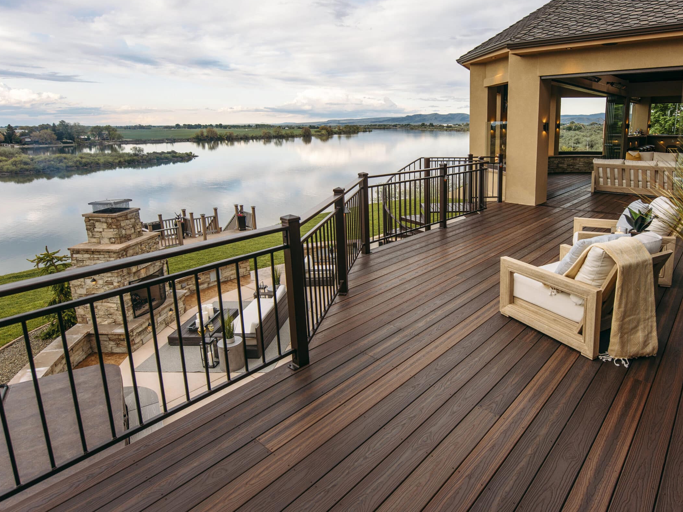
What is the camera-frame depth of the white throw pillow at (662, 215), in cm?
383.4
